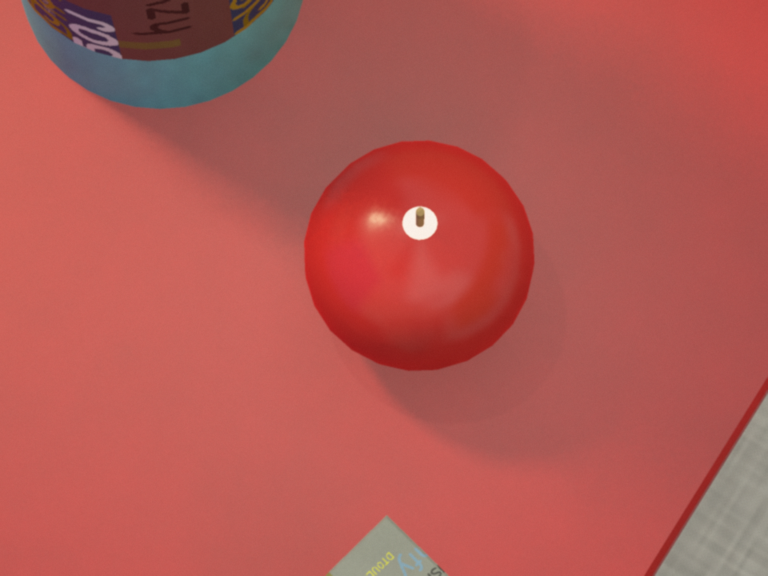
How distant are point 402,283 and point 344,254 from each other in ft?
0.062

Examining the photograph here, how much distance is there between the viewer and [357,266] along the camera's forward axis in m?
0.770

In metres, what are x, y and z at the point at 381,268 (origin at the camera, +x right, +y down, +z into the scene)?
(-0.001, -0.005, 0.767)

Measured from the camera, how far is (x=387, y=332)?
0.774m

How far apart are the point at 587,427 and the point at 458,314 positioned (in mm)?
67

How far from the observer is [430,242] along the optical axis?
766mm

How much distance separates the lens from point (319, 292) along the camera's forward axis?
0.783 metres

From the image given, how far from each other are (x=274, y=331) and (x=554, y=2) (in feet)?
0.443

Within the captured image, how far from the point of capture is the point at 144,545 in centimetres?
80.4

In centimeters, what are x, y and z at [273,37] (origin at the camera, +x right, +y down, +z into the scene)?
(-3.3, -7.5, 83.3)

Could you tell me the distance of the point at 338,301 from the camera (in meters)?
0.777

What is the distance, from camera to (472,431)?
32.02 inches

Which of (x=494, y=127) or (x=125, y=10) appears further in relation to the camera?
(x=494, y=127)

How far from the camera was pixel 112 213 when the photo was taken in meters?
0.833

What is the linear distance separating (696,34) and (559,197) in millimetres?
68

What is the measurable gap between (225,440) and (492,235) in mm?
105

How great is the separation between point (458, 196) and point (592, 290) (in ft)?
0.239

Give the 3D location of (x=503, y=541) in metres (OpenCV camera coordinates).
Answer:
(0.035, 0.073, 0.804)

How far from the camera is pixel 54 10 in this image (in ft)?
2.593

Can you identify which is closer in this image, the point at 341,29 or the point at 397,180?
the point at 397,180
